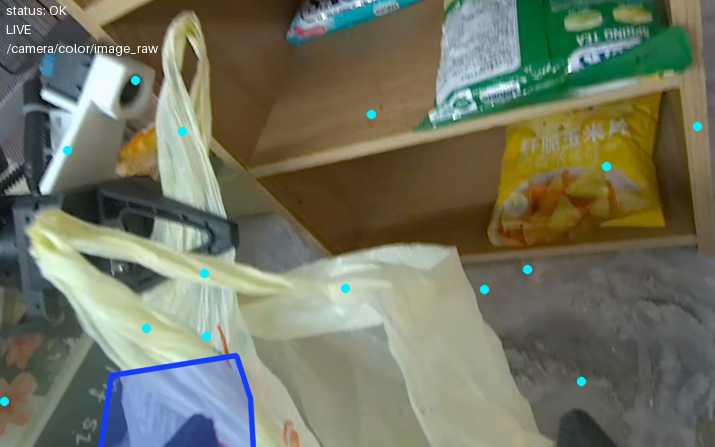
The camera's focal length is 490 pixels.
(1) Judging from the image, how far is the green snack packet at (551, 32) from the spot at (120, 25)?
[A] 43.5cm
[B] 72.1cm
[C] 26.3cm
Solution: [C] 26.3cm
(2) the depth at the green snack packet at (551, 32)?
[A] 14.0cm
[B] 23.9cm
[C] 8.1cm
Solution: [B] 23.9cm
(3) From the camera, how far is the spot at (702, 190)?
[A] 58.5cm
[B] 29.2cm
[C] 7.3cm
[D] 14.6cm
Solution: [B] 29.2cm
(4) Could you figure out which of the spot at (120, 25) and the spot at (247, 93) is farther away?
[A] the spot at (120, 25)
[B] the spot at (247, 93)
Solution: [B] the spot at (247, 93)
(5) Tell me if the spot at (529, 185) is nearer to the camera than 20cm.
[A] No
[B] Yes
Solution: [A] No
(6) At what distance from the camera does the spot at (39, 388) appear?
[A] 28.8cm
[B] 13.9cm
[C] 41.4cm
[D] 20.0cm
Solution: [C] 41.4cm
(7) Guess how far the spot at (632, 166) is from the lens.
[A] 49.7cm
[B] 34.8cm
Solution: [B] 34.8cm
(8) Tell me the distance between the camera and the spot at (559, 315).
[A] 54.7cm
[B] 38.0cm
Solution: [B] 38.0cm
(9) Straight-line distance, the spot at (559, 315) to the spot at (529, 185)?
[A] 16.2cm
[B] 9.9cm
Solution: [B] 9.9cm
